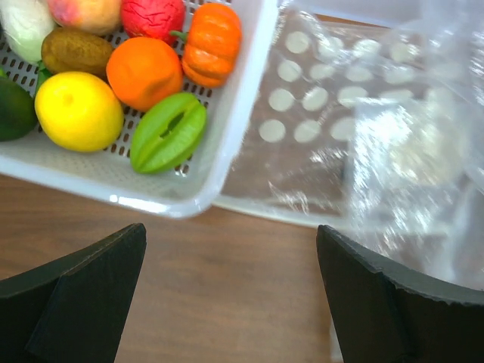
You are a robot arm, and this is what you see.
What's the range from the camera to the yellow toy lemon at (x=78, y=109)? Measure in mm. Number only.
Answer: 275
Not the length, the width: how wide is the yellow toy lemon at (x=78, y=109)? Measure in mm. Number only.
Answer: 74
please estimate depth for the ribbed orange toy pumpkin at (x=214, y=38)
Measure in mm. Number only.
Answer: 281
From this vantage point, how far off is the brown toy kiwi at (x=69, y=48)? Measure in mm. Number only.
Answer: 286
